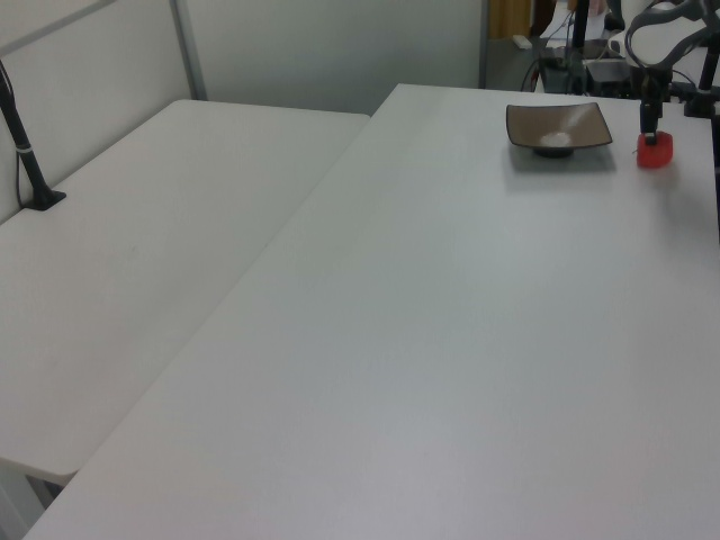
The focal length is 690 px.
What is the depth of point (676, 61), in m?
1.119
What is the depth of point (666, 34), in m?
1.087
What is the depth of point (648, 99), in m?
1.313
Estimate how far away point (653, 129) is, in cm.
131.3
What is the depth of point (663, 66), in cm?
113.7
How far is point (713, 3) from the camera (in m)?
1.012
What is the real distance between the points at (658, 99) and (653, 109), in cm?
4.9
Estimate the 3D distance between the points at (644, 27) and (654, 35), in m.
0.023
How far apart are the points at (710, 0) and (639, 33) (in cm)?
12.3
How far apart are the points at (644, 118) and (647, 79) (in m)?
0.072
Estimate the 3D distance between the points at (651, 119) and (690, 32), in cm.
25.8
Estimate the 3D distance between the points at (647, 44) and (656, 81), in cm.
19.0
